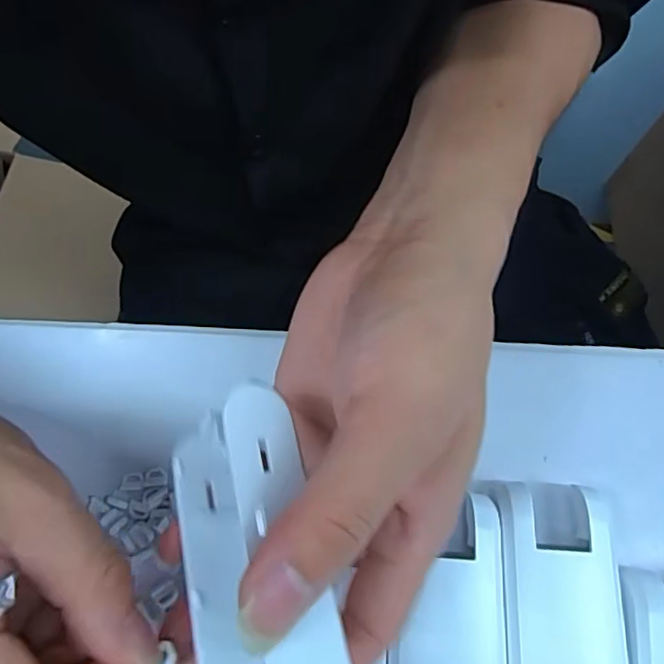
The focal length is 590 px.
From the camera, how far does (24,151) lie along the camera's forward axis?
0.73 meters

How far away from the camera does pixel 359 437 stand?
5.96 inches

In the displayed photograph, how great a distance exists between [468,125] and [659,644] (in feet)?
0.67

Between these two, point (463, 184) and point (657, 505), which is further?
point (657, 505)

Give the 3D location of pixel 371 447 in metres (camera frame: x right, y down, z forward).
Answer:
(0.009, 0.028, 0.150)

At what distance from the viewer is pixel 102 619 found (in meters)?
0.17

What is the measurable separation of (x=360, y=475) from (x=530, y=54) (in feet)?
0.70

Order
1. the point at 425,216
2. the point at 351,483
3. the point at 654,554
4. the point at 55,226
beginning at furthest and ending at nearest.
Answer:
the point at 55,226 > the point at 654,554 > the point at 425,216 > the point at 351,483

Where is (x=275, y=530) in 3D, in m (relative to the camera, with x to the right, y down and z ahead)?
(-0.014, 0.048, 0.147)

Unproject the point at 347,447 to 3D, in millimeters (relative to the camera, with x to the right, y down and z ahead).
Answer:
(4, 29, 152)

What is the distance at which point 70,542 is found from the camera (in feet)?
0.57

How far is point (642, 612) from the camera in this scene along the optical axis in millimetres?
228

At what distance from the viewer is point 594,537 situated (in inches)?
9.19

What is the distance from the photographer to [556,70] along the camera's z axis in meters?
0.27

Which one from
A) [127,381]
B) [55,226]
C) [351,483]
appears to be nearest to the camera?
[351,483]

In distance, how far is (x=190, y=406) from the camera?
279 millimetres

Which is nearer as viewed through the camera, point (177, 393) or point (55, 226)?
point (177, 393)

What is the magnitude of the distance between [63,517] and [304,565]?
8.0cm

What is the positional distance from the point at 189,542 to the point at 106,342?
0.13 metres

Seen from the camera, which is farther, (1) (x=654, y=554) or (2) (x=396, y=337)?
(1) (x=654, y=554)

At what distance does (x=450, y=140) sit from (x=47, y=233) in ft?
2.06

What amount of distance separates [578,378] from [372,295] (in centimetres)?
14.4

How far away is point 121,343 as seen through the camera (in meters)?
0.28
